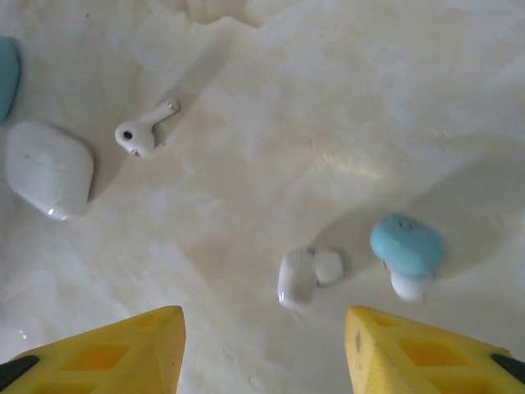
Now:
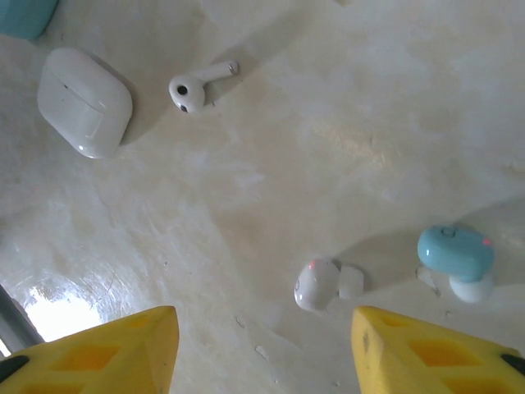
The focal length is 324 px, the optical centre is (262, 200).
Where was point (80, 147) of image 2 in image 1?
[50, 211]
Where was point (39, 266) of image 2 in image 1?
[32, 341]
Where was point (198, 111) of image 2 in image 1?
[151, 153]
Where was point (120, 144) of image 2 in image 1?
[88, 200]
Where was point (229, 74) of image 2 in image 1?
[171, 112]
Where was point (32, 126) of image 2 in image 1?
[9, 203]
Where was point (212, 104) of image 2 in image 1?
[162, 144]
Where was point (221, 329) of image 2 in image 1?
[213, 367]
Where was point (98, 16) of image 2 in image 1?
[53, 88]
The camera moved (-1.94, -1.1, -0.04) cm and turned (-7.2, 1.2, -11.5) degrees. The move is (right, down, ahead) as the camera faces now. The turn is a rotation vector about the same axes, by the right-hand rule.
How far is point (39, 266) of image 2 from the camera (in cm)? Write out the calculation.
In image 1: (32, 341)
Lens distortion: small
With the camera's turn undone = (32, 341) rotated by (7.2, -1.2, 11.5) degrees = (11, 250)
Shift in x = 11 - 39 = -28 px
Pixels from centre = 11 - 262 = -251 px
Depth = (focal length * move right - pixels from centre * move ahead) / shift = (324 * (-1.94) - (-251) * (-0.04)) / (-28) = (-628.56 - 10.04) / (-28) = -638.6 / (-28) = 22.8 cm
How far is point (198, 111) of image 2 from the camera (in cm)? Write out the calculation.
In image 1: (151, 153)
Lens distortion: small
With the camera's turn undone = (151, 153) rotated by (7.2, -1.2, 11.5) degrees = (156, 87)
Shift in x = 156 - 198 = -42 px
Pixels from centre = 156 - 262 = -106 px
Depth = (focal length * move right - pixels from centre * move ahead) / shift = (324 * (-1.94) - (-106) * (-0.04)) / (-42) = (-628.56 - 4.24) / (-42) = -632.8 / (-42) = 15.1 cm
